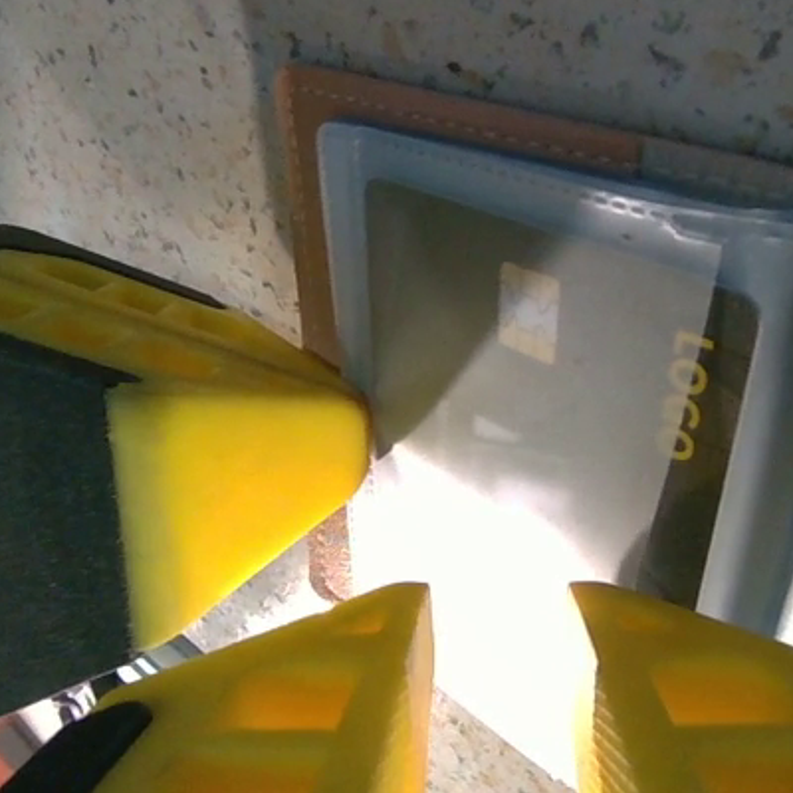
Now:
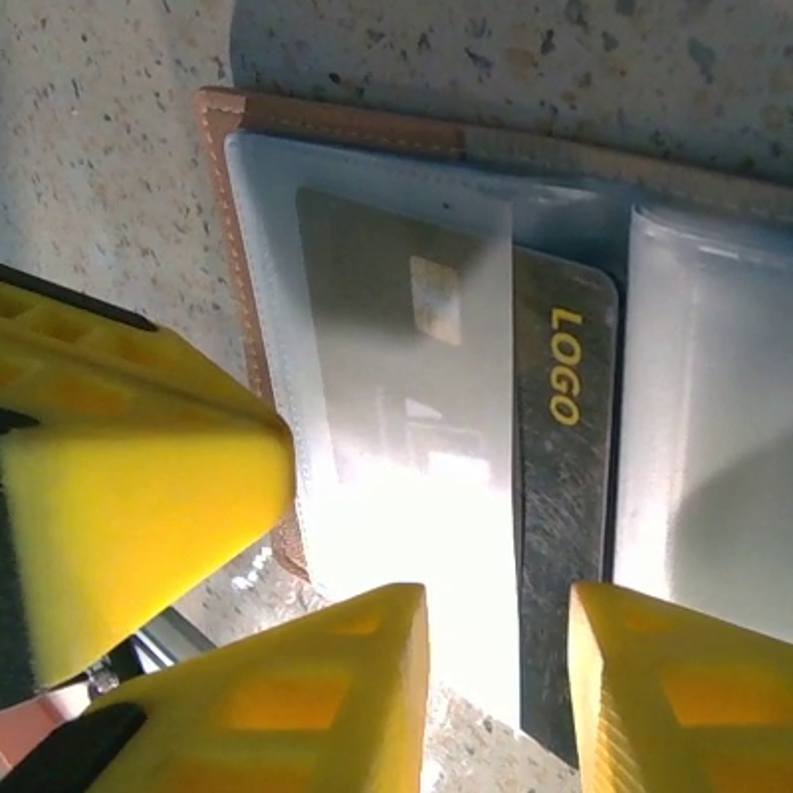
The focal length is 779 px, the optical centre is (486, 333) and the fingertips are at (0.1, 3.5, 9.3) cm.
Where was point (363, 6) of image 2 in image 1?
out of view
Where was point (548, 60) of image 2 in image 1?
[766, 68]
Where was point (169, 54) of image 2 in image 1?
[225, 25]
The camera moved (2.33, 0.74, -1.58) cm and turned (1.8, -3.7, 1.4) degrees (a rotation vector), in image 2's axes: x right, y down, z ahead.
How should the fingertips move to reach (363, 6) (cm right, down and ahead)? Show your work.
Same point in image 1: out of view, so can't triangulate
Depth by eye ~ 10.2 cm
Right of the camera = (x - centre x) * depth / focal length = (363 - 486) * 10.2 / 779 = -1.6 cm
Down from the camera = (y - centre y) * depth / focal length = (6 - 333) * 10.2 / 779 = -4.3 cm
From the fingertips = (right, down, depth) - fingertips = (-1.6, -4.3, 10.2) - (0.1, 3.5, 9.3) = (-1.7, -7.8, 0.9) cm
Is that point where the fingertips would close? no
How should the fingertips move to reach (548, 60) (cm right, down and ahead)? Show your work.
Same point in image 1: (766, 68)
Lens distortion: small
Corrected for the turn = (766, 68) rotated by (-1.8, 3.7, -1.4) degrees = (815, 81)
Parallax in x = 815 - 548 = 267 px
Pixels from centre = 815 - 486 = 329 px
Depth = (focal length * move right - pixels from centre * move ahead) / parallax = (779 * 2.33 - 329 * (-1.58)) / 267 = (1815.07 - (-519.82)) / 267 = 2334.89 / 267 = 8.7 cm
Right of the camera = (x - centre x) * depth / focal length = (548 - 486) * 8.7 / 779 = 0.7 cm
Down from the camera = (y - centre y) * depth / focal length = (60 - 333) * 8.7 / 779 = -3.0 cm
From the fingertips = (right, down, depth) - fingertips = (0.7, -3.0, 8.7) - (0.1, 3.5, 9.3) = (0.6, -6.5, -0.6) cm
Is that point where the fingertips would close? no
